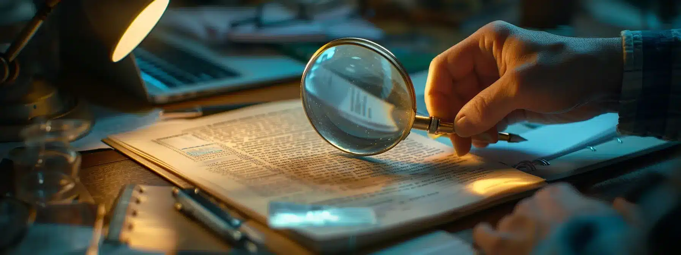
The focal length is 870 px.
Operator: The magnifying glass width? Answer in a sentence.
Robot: The real width of the magnifying glass is roughly 9.2 centimetres.
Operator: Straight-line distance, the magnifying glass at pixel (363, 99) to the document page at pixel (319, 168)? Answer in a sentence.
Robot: distance from the magnifying glass at pixel (363, 99) to the document page at pixel (319, 168) is roughly 7.0 centimetres
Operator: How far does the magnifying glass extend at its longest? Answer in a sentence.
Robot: The physical length of the magnifying glass comes to roughly 19.5 centimetres.
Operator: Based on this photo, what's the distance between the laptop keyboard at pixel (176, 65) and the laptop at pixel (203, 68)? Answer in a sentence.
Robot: Measured in 3D, the distance from the laptop keyboard at pixel (176, 65) to the laptop at pixel (203, 68) is 3.3 centimetres.
